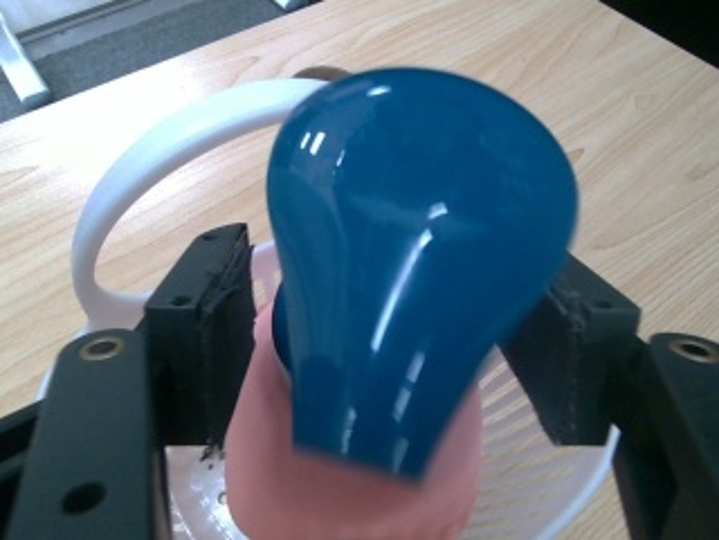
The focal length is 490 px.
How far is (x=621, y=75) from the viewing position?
346 millimetres

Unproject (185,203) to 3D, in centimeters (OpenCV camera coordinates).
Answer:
(-9.4, -3.6, 25.8)

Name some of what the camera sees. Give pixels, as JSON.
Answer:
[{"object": "clear ribbed bowl", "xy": [549, 482]}, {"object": "white ring handle", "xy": [156, 169]}]

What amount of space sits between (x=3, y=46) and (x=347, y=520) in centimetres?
160.3

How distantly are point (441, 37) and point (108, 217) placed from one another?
32.2cm

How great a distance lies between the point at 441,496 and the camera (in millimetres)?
92

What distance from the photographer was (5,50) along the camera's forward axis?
1.222 m

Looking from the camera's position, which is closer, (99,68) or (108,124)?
(108,124)

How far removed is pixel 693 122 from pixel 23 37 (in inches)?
64.24

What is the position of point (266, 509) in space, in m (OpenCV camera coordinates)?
(-0.018, 0.047, 0.095)

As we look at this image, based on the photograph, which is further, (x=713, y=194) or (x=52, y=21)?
(x=52, y=21)

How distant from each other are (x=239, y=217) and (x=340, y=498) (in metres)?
0.191

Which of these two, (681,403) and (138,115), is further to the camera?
(138,115)

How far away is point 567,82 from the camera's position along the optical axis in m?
0.337

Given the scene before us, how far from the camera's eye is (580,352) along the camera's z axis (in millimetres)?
78

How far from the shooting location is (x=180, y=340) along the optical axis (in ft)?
0.246

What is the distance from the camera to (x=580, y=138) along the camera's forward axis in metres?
0.308

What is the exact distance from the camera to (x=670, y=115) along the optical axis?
327 millimetres
